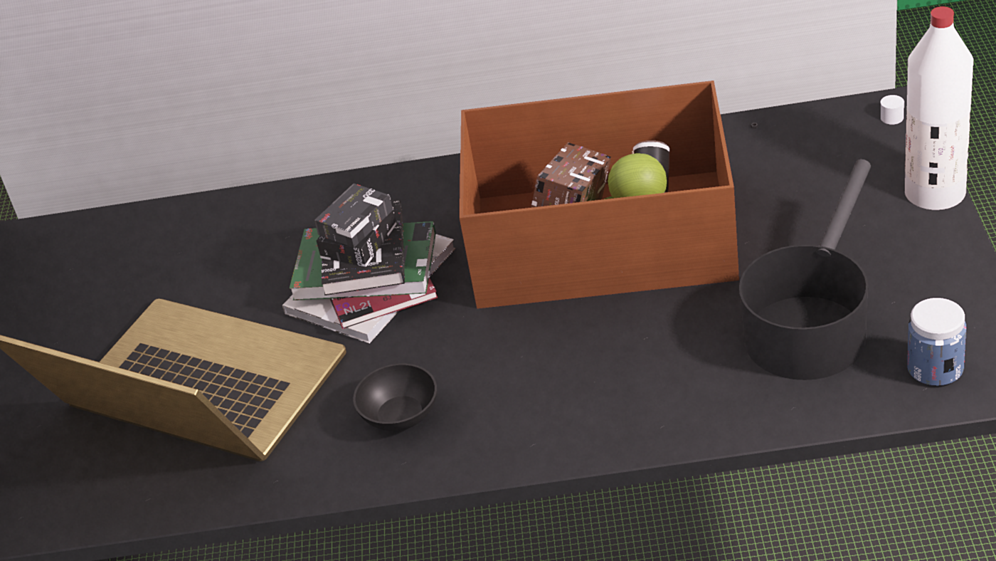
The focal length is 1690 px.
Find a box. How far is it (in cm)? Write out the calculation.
Position in the image: (353, 215)
Edges: (329, 238), (377, 191)
Apparent span = sqrt((377 - 329)^2 + (238 - 191)^2) = 67 px
Real span ≈ 10.1 cm
Depth = focal length * real span / apparent span = 1690 * 10.1 / 67 = 254.8 cm
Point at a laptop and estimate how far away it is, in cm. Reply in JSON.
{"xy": [202, 358], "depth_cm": 244.3}
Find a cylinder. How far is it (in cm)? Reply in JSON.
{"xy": [892, 109], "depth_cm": 263.9}
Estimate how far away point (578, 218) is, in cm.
235.4
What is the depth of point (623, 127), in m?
2.57
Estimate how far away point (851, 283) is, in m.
2.31
